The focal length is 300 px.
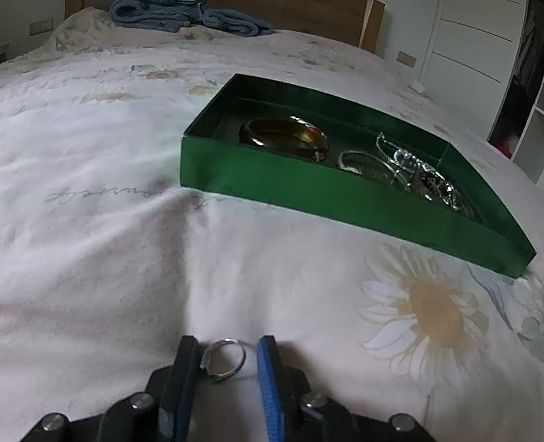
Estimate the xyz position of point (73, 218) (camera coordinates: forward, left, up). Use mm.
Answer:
(130, 102, 5)

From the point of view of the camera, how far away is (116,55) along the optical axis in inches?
25.05

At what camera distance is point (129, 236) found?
12.9 cm

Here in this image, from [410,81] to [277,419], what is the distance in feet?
7.003

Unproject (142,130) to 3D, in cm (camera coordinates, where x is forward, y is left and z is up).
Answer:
(22.1, 10.3, 7.7)

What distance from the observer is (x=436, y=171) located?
1.125 ft

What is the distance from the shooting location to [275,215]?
168 mm

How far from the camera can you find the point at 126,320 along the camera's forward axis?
98mm

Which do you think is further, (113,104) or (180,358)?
(113,104)

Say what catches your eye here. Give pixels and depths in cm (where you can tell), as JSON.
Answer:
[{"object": "folded blue towel", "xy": [180, 18], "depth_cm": 105.6}, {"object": "green tray", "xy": [335, 197], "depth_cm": 17.3}, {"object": "thin silver ring", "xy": [224, 359]}, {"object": "amber bangle", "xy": [284, 132]}]

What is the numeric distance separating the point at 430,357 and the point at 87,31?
4.820 feet

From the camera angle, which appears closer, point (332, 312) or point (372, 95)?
point (332, 312)

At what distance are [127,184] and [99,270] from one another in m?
0.066

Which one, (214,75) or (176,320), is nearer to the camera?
(176,320)

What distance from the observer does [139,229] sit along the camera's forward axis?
0.134 metres

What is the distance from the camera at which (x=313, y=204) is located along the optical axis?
177mm

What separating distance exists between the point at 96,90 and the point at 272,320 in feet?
1.214

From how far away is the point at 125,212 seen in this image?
14.1cm
